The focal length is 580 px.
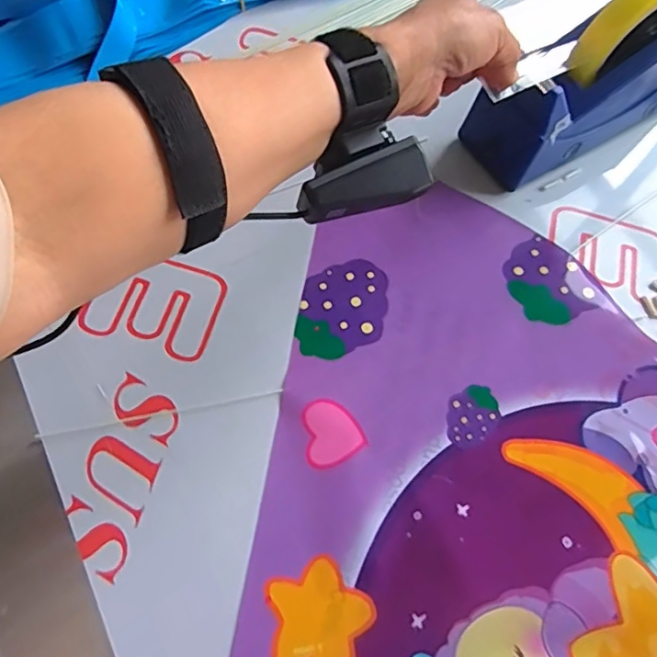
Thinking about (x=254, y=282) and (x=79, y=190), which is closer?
(x=79, y=190)

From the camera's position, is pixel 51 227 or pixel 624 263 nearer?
pixel 51 227

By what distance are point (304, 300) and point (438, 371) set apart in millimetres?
106

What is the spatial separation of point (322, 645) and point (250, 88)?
29.9 cm

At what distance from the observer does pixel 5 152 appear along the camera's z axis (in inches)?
7.11

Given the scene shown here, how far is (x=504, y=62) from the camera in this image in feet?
1.117

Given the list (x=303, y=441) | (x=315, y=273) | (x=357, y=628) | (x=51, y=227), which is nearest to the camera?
(x=51, y=227)

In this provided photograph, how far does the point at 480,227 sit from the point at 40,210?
342 mm

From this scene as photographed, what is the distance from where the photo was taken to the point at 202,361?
39.4 centimetres

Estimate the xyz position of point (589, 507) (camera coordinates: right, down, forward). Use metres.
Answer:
(0.164, 0.112, 0.378)

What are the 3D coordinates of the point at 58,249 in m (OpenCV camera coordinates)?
(-0.093, -0.027, 0.194)

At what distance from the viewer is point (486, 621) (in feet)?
1.134

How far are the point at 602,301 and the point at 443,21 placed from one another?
24.2cm

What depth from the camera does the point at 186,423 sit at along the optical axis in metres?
0.378

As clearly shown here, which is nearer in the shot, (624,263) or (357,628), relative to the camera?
(357,628)

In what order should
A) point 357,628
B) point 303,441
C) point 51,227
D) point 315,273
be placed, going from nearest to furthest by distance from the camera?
point 51,227
point 357,628
point 303,441
point 315,273

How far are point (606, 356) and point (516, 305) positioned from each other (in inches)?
2.74

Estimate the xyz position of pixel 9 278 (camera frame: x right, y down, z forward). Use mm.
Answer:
(-104, -16, 185)

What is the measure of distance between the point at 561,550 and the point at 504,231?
8.94 inches

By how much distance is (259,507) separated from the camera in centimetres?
36.6

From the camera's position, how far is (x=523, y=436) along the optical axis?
1.289ft

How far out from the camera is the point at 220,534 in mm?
359

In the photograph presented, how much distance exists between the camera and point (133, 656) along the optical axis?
1.096 feet
